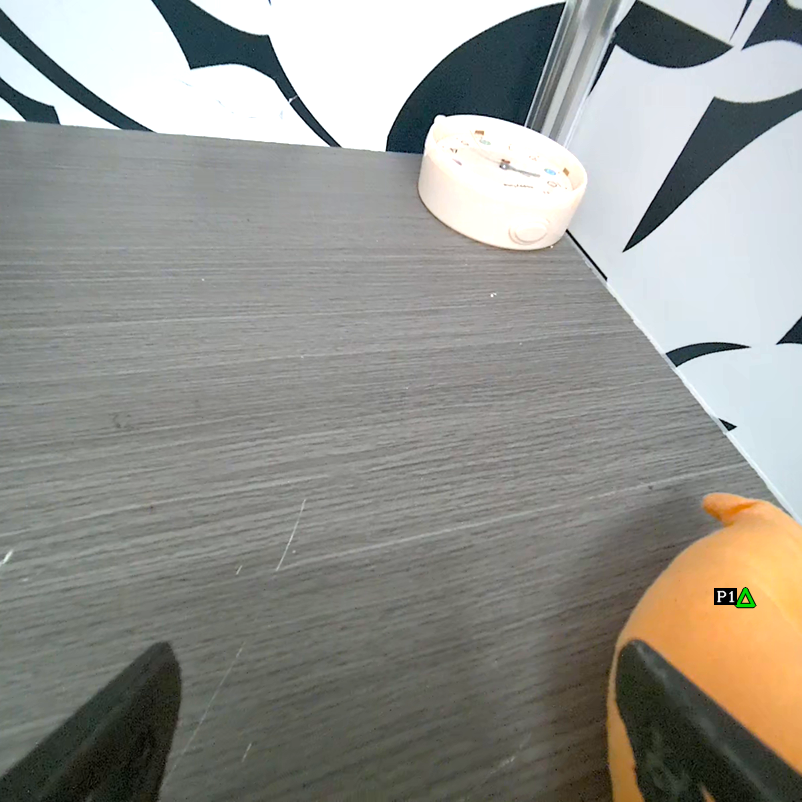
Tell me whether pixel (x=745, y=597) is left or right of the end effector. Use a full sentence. Aligning the TCP with pixel (x=745, y=597) requires a shift to the right.
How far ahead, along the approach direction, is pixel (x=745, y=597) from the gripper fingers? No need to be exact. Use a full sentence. Projected onto the approach axis, the distance from the fingertips to pixel (x=745, y=597) comes to 24 millimeters.
